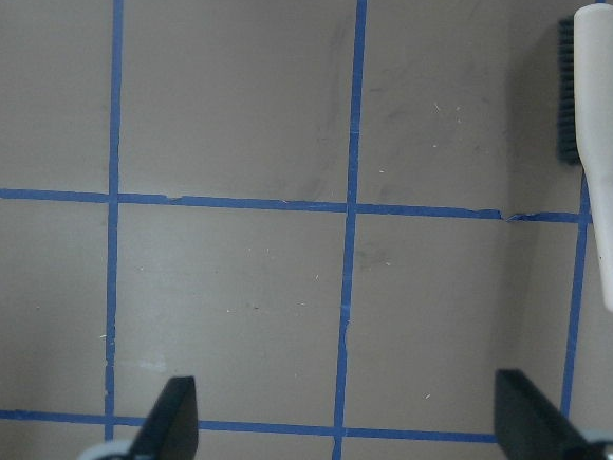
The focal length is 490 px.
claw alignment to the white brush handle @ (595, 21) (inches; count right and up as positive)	(+9.7, +7.7)
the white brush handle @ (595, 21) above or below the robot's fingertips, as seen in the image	above
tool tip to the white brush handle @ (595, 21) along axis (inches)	11.9
